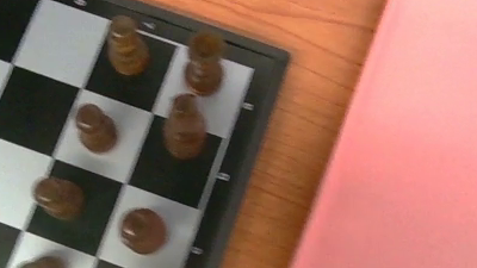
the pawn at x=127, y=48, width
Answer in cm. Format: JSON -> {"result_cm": 1.5}
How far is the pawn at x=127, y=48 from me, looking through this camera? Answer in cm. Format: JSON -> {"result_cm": 17.8}
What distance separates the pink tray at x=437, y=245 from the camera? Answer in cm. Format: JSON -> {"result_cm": 20.2}
